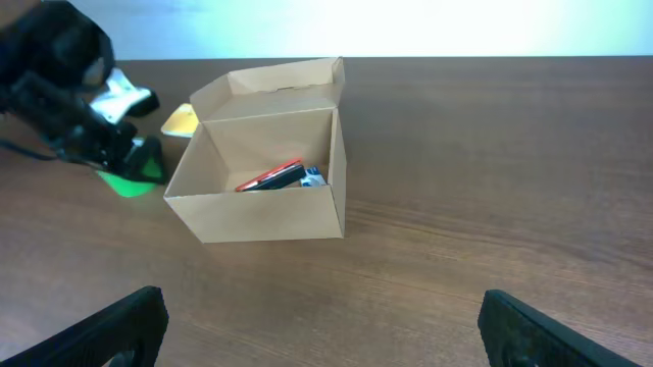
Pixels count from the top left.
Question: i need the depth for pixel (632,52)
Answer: I'd say 0.553 metres.

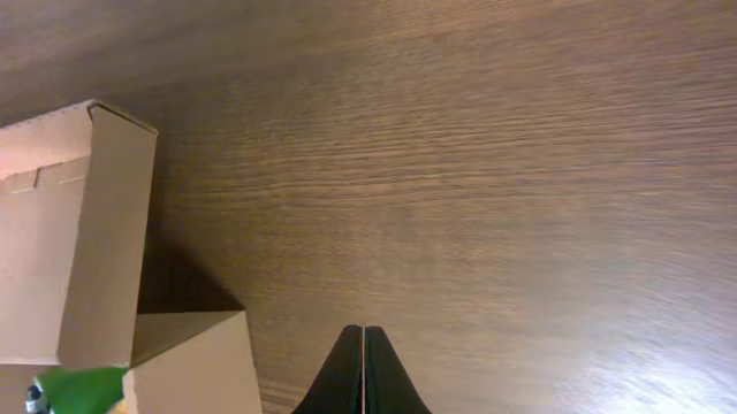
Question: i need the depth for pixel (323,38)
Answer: I'd say 0.248 metres.

